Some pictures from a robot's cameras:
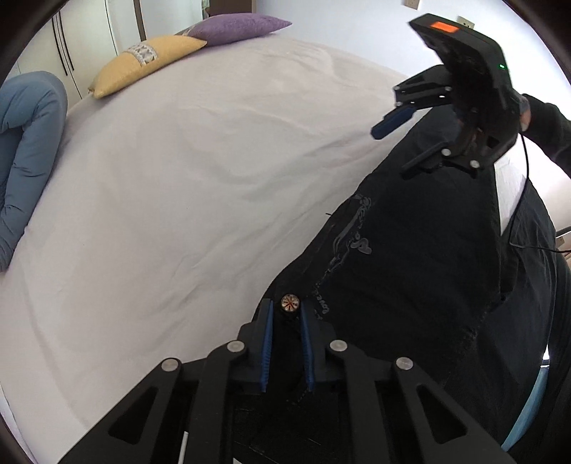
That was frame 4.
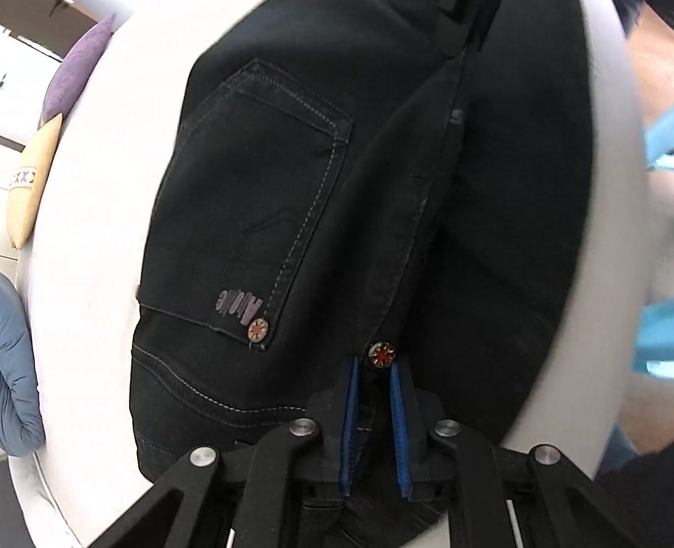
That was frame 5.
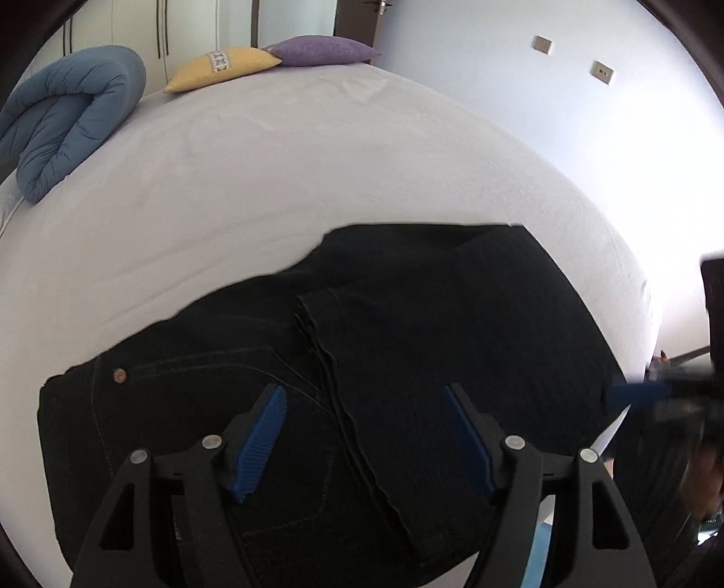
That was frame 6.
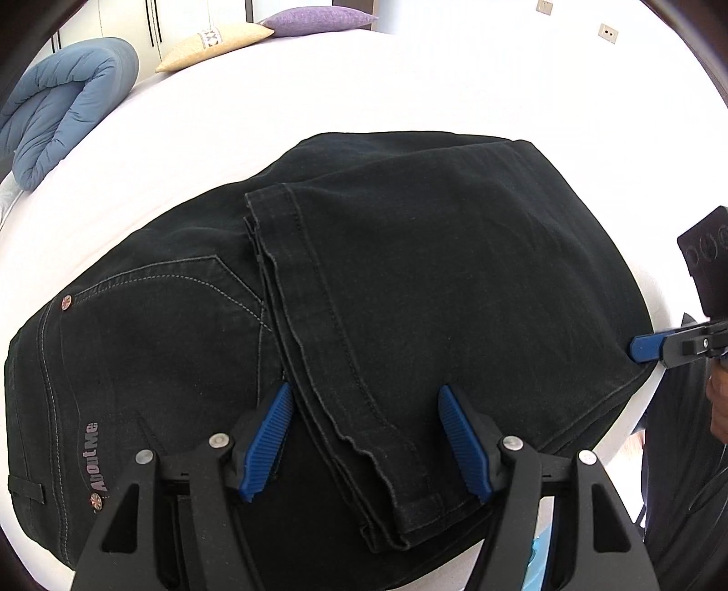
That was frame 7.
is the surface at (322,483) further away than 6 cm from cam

yes

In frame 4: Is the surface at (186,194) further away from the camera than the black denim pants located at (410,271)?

yes

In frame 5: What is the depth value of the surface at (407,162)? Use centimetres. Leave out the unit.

13.6

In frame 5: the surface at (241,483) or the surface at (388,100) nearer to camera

surface at (241,483)

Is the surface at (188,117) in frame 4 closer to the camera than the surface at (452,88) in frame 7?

no

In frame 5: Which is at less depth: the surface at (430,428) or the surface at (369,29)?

surface at (430,428)

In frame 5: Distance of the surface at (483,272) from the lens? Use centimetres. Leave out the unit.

13.2

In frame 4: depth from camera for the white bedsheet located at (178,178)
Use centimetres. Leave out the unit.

25.2

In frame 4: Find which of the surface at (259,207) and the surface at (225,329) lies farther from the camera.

surface at (259,207)

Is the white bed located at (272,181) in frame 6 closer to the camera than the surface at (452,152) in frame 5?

no

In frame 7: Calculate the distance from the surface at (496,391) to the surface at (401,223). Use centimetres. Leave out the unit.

9.5

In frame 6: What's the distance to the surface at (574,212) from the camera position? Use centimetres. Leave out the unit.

33.6

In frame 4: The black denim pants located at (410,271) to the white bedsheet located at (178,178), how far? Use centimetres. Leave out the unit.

28.4

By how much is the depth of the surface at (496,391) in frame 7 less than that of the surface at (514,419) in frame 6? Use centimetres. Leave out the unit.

5.3

